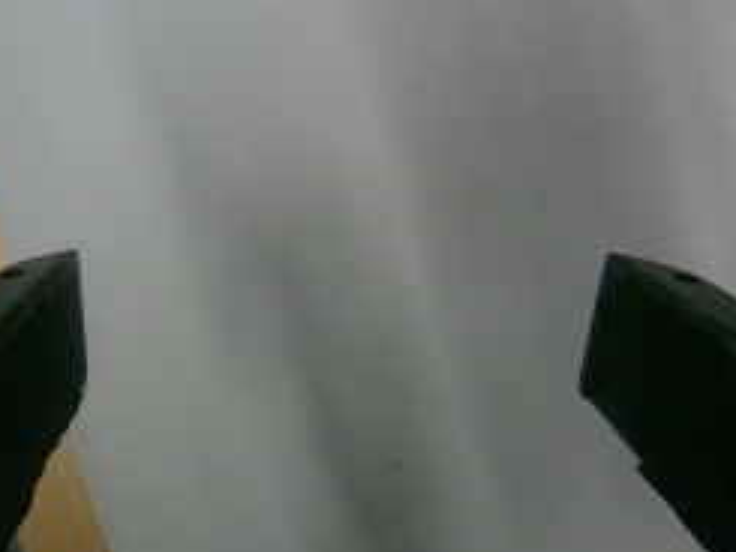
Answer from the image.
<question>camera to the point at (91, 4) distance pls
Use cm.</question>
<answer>15.0 cm</answer>
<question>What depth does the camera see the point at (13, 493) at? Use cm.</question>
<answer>7.0 cm</answer>
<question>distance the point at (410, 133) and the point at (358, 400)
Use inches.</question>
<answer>2.7 in</answer>
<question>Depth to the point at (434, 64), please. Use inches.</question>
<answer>6.4 in</answer>
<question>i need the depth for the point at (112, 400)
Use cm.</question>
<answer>16.1 cm</answer>
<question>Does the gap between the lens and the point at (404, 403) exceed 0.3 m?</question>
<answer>no</answer>
